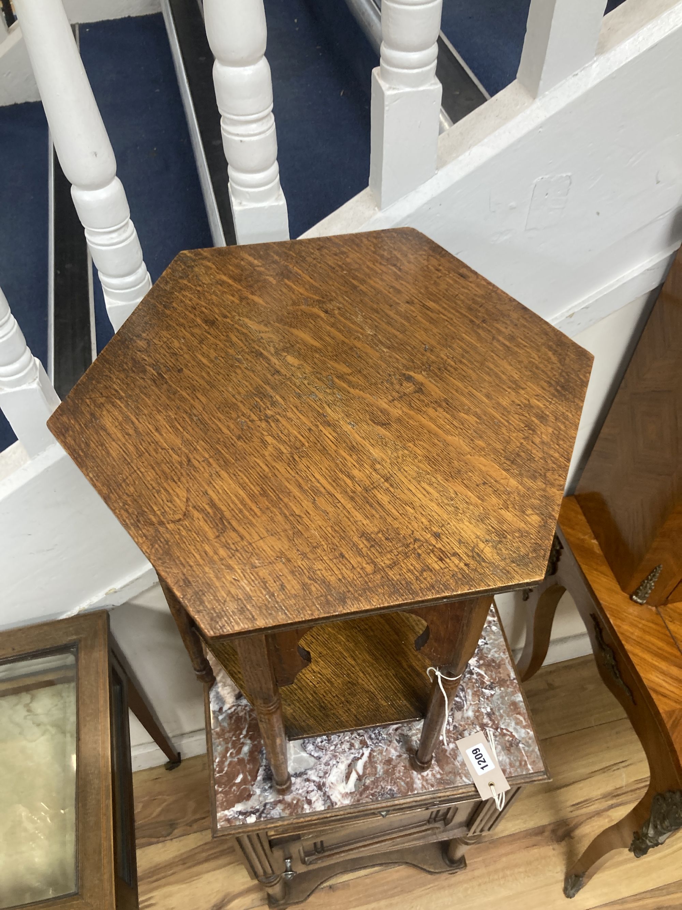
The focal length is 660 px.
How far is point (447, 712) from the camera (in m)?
0.708
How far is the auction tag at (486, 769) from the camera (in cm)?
97.7
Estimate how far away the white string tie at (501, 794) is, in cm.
104.5
